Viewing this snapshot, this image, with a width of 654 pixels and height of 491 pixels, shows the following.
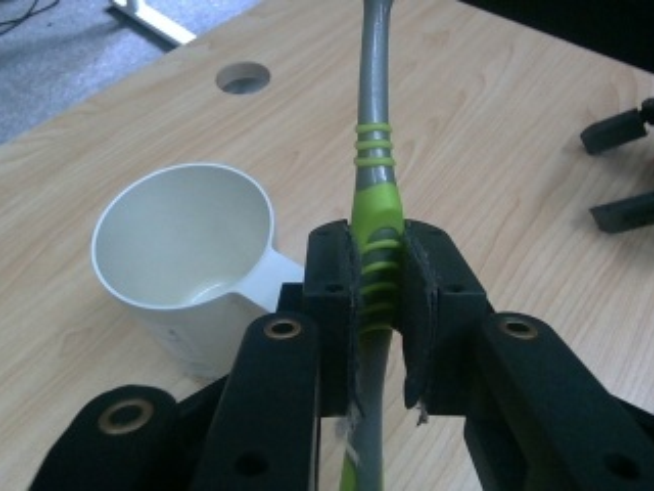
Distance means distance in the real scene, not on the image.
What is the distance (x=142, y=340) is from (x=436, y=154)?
0.246m

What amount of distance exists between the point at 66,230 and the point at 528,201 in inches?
12.81

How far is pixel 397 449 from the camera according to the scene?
224 mm

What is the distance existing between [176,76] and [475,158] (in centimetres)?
27.4

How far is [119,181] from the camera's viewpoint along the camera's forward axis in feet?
1.084

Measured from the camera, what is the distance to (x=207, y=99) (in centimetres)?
38.5

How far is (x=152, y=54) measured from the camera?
1401 mm

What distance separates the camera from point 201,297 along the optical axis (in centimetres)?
25.6

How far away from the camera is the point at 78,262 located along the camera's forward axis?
28.8 centimetres

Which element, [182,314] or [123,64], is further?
[123,64]

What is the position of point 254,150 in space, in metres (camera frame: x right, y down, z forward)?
(-0.057, -0.075, 0.348)

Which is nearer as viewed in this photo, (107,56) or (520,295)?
(520,295)

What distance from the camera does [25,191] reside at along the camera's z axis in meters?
0.324

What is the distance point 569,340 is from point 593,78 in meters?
0.278

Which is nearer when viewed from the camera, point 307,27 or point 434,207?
point 434,207

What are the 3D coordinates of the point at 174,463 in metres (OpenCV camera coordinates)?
(-0.020, 0.029, 0.059)

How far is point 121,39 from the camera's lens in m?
1.447

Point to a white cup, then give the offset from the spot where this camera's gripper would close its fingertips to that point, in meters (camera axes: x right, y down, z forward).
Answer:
[178, 246], offset (-0.089, -0.006, 0.120)
